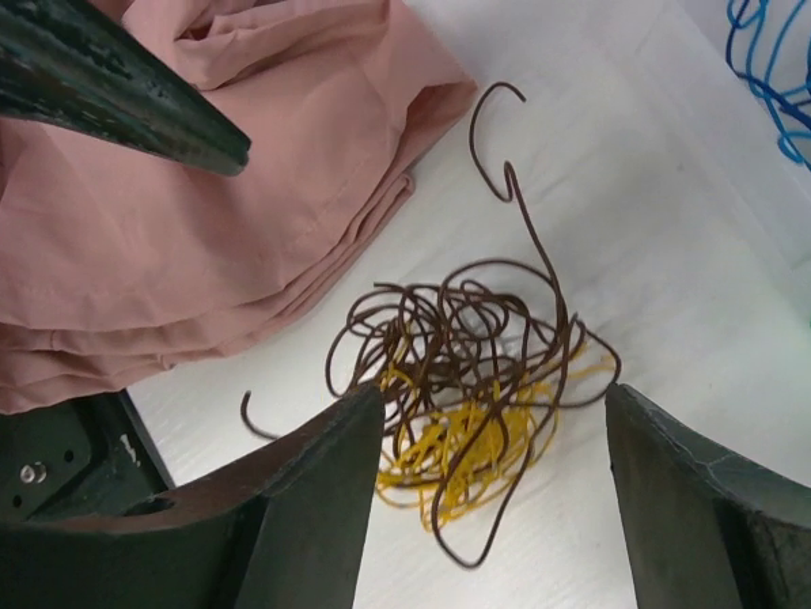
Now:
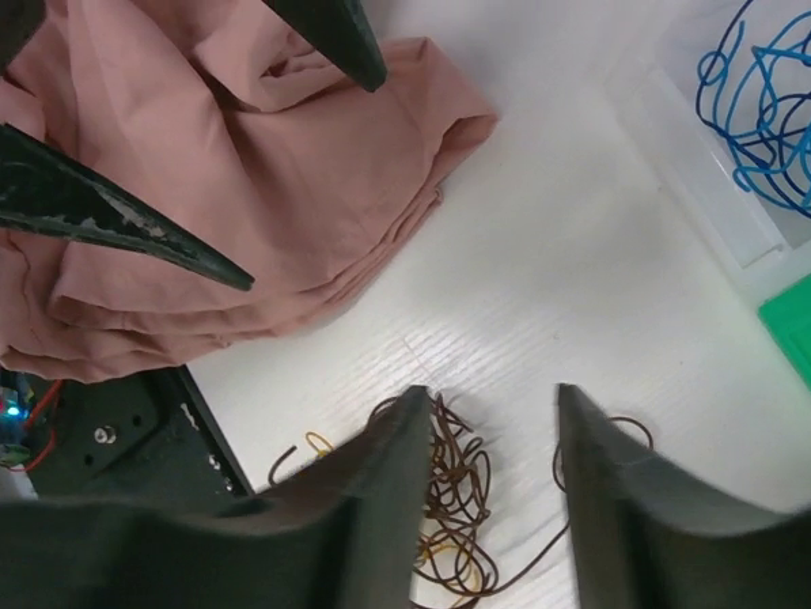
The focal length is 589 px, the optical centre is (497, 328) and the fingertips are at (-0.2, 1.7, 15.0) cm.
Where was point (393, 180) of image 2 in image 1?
[354, 166]
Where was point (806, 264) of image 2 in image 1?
out of view
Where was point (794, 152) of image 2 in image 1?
out of view
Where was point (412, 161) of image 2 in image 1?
[375, 142]
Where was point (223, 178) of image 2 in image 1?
[154, 170]
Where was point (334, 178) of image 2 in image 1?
[286, 168]
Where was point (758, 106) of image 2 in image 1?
[807, 56]
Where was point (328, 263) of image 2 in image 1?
[279, 268]
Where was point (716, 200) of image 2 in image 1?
[756, 180]
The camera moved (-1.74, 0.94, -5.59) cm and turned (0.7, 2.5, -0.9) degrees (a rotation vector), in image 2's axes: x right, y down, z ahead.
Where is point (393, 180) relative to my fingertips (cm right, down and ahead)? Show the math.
Same point in image 1: (354, 166)
Lens distortion: small
With the camera's turn undone = (354, 166) rotated by (-0.7, -2.5, 0.9) degrees = (330, 169)
Disparity in x = 330 - 393 = -63 px
Pixels from centre = 330 - 497 = -167 px
Depth = (focal length * move right - pixels from centre * move ahead) / disparity = (589 * (-1.74) - (-167) * (-5.59)) / (-63) = (-1024.86 - 933.53) / (-63) = -1958.39 / (-63) = 31.1 cm
Right of the camera = (x - centre x) * depth / focal length = (393 - 497) * 31.1 / 589 = -5.5 cm
Down from the camera = (y - centre y) * depth / focal length = (180 - 328) * 31.1 / 589 = -7.8 cm
Offset = (right, down, depth) - fingertips = (-5.5, -7.8, 31.1) - (-0.2, 1.7, 15.0) = (-5.3, -9.5, 16.1) cm
If I closed now, would that point be between the fingertips? no
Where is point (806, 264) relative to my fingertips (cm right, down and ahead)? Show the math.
Same point in image 1: out of view, so can't triangulate
Estimated depth ~ 21.8 cm
Right of the camera = (x - centre x) * depth / focal length = (806 - 497) * 21.8 / 589 = 11.4 cm
Down from the camera = (y - centre y) * depth / focal length = (264 - 328) * 21.8 / 589 = -2.4 cm
Offset = (right, down, depth) - fingertips = (11.4, -2.4, 21.8) - (-0.2, 1.7, 15.0) = (11.6, -4.1, 6.8) cm
If I closed now, would that point be between the fingertips? no
